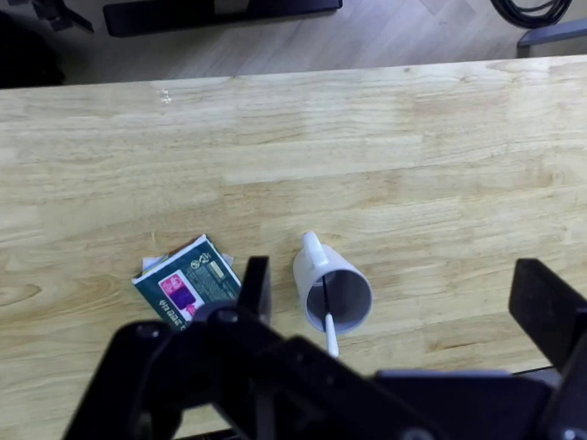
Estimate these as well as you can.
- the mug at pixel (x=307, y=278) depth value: 54.4 centimetres.
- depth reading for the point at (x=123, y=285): 60.9 centimetres.
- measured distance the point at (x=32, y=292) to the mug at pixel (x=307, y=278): 35.9 centimetres.
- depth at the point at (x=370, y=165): 62.6 centimetres.
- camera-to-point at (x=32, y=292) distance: 59.2 centimetres.
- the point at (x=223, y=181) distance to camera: 59.7 centimetres.
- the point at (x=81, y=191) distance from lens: 57.2 centimetres.
